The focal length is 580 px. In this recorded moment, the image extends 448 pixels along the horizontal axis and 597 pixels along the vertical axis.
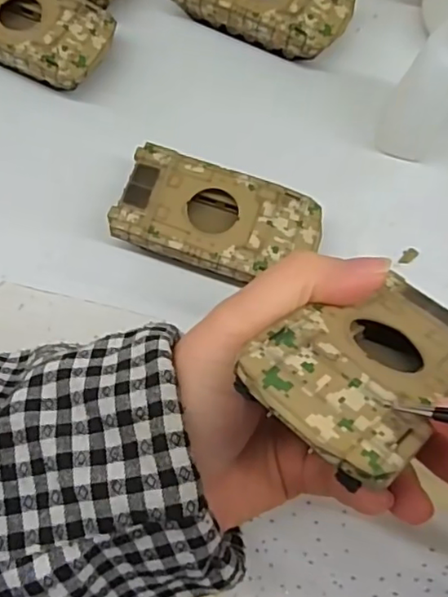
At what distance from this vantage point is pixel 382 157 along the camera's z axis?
1.081ft

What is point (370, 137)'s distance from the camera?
1.094 ft

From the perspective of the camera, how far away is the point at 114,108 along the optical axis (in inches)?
12.70

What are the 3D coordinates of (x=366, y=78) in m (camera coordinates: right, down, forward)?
(0.078, -0.123, 0.344)

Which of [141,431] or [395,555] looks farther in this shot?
[395,555]

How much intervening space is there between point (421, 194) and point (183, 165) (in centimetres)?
12.8

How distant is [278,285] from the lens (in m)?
0.181

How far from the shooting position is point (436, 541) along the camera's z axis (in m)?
0.264

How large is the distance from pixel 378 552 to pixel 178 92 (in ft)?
0.845

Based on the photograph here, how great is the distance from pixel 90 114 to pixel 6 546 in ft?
0.780

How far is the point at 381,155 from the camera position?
1.081 ft

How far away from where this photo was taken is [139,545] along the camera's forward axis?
16.6 centimetres

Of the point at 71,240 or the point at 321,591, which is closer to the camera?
the point at 321,591

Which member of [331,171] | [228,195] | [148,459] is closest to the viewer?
[148,459]

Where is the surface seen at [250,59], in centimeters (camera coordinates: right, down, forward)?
(1.3, -13.7, 34.5)

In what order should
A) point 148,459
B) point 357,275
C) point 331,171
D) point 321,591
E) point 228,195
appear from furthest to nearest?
1. point 331,171
2. point 228,195
3. point 321,591
4. point 357,275
5. point 148,459

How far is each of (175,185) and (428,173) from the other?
138mm

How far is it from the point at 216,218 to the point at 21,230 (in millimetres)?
103

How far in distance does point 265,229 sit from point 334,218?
5.0 cm

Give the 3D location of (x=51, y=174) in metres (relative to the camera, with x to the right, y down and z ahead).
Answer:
(-0.095, -0.068, 0.309)

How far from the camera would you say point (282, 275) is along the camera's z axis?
183mm

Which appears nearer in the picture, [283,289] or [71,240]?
[283,289]

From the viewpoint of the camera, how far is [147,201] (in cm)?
28.0
